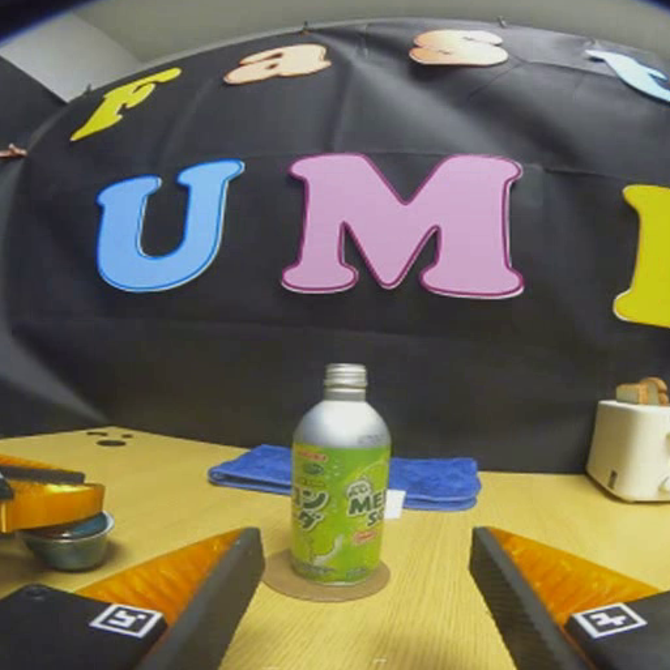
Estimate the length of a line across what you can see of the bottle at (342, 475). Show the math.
Real size ≈ 6.2 cm
Opposite edges: (292, 474), (388, 477)
Size in the image = sqrt((388 - 292)^2 + (477 - 474)^2) = 96 px
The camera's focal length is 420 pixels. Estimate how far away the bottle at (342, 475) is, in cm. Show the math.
Depth = focal length * real size / size in the image = 420 * 6.2 / 96 = 27.1 cm
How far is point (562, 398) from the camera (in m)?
0.603
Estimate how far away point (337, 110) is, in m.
0.550
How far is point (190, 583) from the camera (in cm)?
10.2
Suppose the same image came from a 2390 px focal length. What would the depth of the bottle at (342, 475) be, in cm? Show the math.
Depth = focal length * real size / size in the image = 2390 * 6.2 / 96 = 154.4 cm
